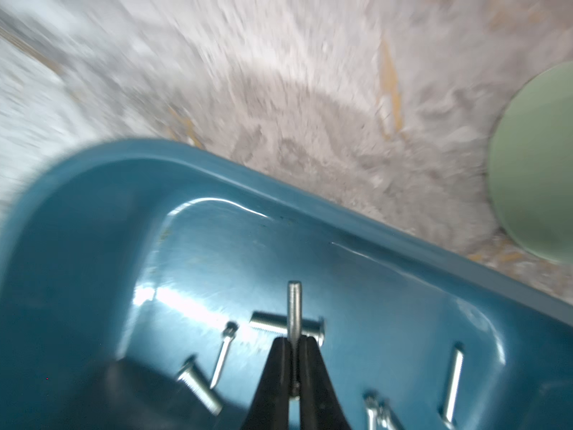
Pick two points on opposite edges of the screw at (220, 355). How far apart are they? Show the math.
Physical size: about 3.8 cm
Opposite edges: (209, 386), (233, 322)
Size in the image = sqrt((233 - 209)^2 + (386 - 322)^2) = 68 px
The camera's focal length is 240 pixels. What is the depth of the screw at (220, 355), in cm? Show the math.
Depth = focal length * physical size / size in the image = 240 * 3.8 / 68 = 13.4 cm
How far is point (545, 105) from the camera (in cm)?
12.1
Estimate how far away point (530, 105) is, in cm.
13.1
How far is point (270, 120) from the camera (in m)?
0.134
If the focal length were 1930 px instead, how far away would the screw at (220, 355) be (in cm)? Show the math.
Depth = focal length * physical size / size in the image = 1930 * 3.8 / 68 = 107.9 cm
